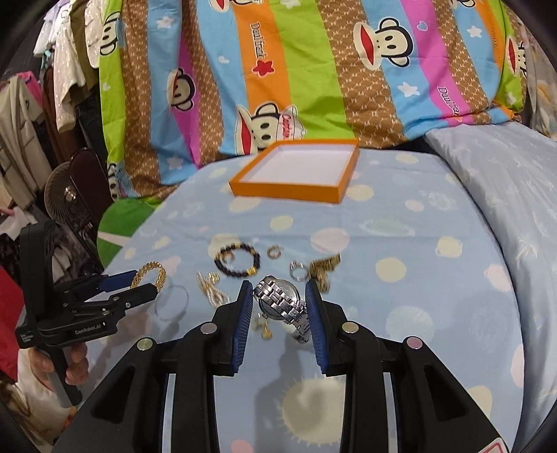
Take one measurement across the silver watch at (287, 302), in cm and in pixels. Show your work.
True size ≈ 2.2 cm
Edge pixels: (276, 320), (297, 290)
Size in pixels = √((297 - 276)² + (320 - 290)²) = 37 px
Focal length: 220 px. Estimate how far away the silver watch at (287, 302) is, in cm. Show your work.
Depth = focal length × true size / size in pixels = 220 × 2.2 / 37 = 13.1 cm
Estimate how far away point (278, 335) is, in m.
0.190
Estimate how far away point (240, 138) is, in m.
0.609
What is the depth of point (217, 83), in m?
0.560
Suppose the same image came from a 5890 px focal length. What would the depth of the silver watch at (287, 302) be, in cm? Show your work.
Depth = focal length × true size / size in pixels = 5890 × 2.2 / 37 = 350.2 cm
